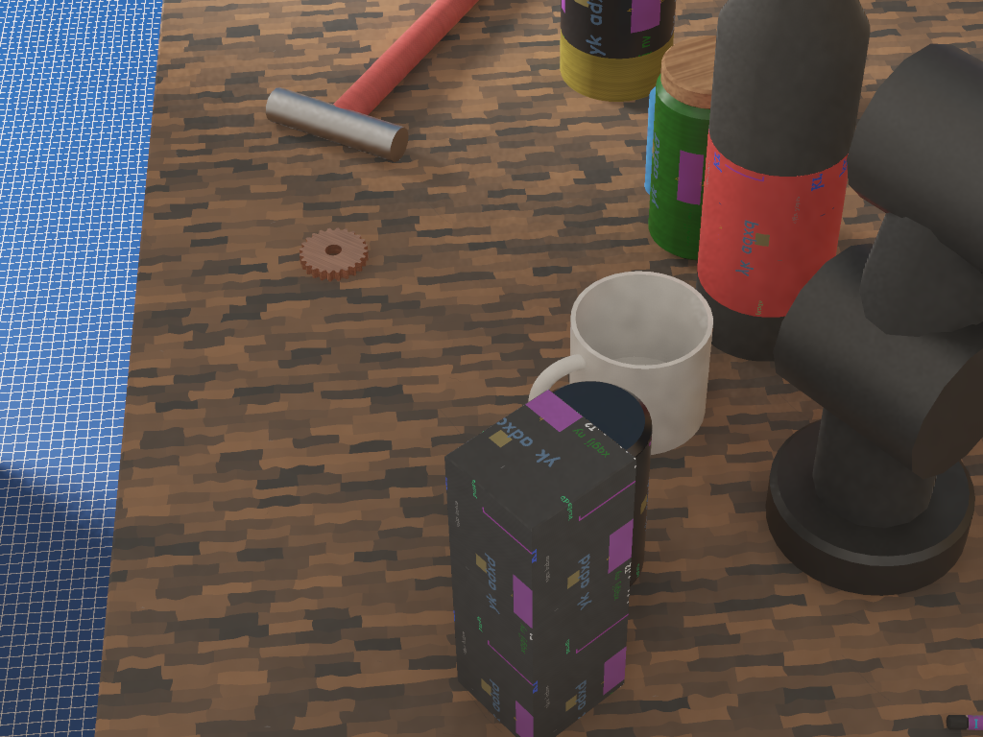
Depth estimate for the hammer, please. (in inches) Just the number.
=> 52.8
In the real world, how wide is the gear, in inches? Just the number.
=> 1.9
